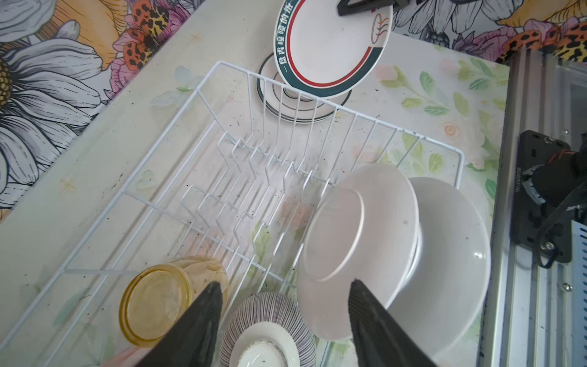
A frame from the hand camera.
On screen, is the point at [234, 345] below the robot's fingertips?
Yes.
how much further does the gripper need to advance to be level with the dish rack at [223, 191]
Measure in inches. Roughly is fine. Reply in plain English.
To be level with the dish rack at [223, 191], the gripper must still advance 9 inches.
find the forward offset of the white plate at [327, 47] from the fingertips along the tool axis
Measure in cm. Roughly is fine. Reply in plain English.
Projected onto the approach axis, the distance from the fingertips to the white plate at [327, 47] comes to 31 centimetres.
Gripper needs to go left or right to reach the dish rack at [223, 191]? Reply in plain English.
Horizontally, the dish rack at [223, 191] is offset from the gripper to the left.
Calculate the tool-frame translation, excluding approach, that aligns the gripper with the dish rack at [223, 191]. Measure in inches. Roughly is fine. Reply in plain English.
Aligning the claw with the dish rack at [223, 191] in the gripper frame takes 4 inches left and 3 inches down.
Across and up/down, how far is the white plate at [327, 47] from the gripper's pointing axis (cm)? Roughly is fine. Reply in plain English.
The in-plane displacement from the gripper axis to the white plate at [327, 47] amounts to 7 centimetres right and 11 centimetres up.
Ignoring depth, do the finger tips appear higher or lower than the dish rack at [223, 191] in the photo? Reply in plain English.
In the photo, the finger tips appear lower than the dish rack at [223, 191].
